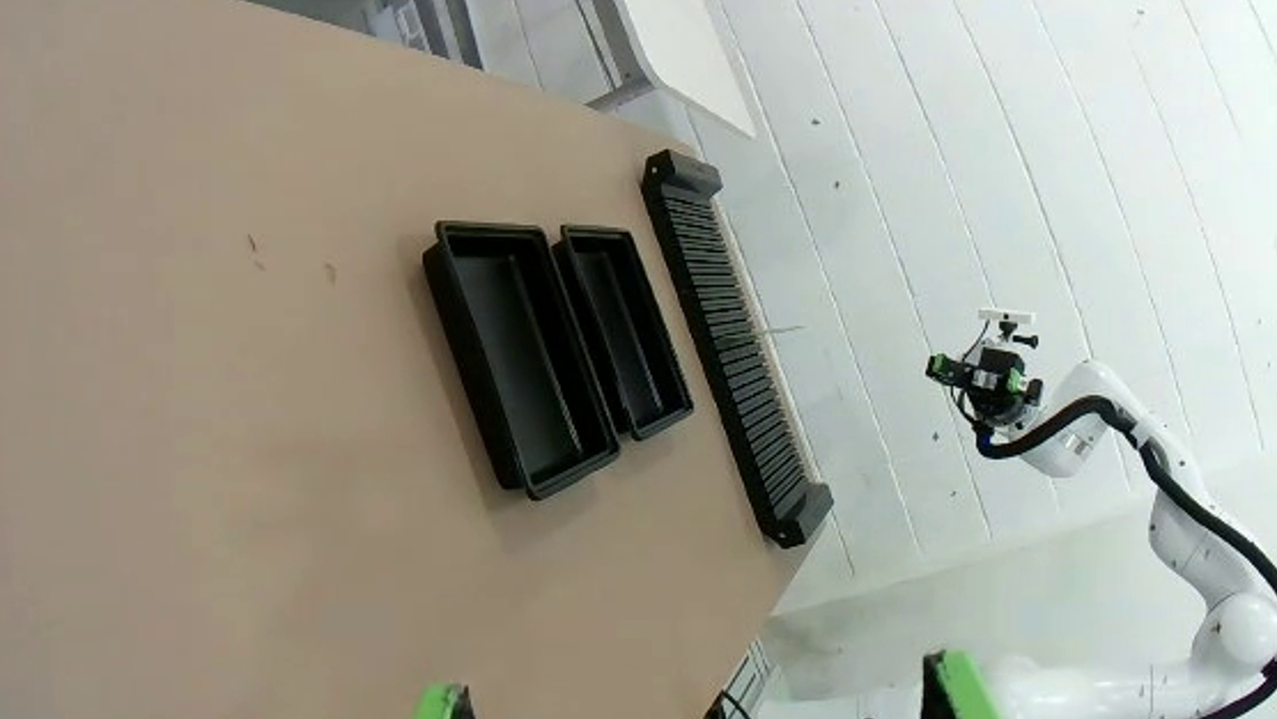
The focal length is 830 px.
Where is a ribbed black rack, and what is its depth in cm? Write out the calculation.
Pixel: (788, 504)
Edges: (669, 152), (805, 540)
Size in the image = sqrt((805 - 669)^2 + (540 - 152)^2) = 411 px
Real size ≈ 47.2 cm
Depth = focal length * real size / size in the image = 830 * 47.2 / 411 = 95.3 cm
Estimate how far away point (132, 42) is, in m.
0.315
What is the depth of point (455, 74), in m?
0.610
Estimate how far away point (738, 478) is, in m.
0.923
